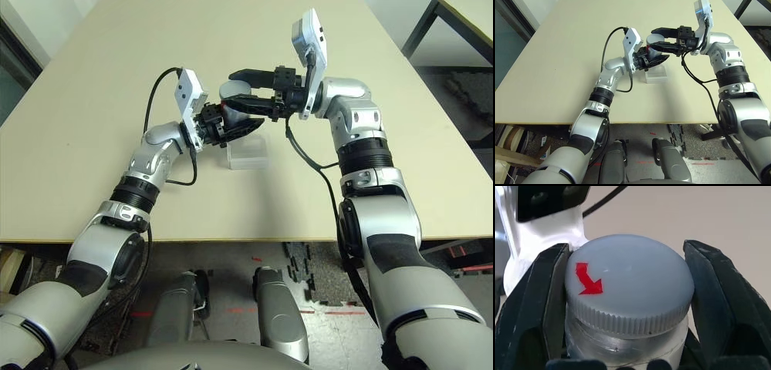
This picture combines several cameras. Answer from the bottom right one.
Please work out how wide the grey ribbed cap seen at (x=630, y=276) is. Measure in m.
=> Side to side, the width of the grey ribbed cap seen at (x=630, y=276) is about 0.046 metres.
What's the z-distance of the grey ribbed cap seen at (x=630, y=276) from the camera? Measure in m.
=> Looking through the camera, the grey ribbed cap seen at (x=630, y=276) is about 0.108 metres away.
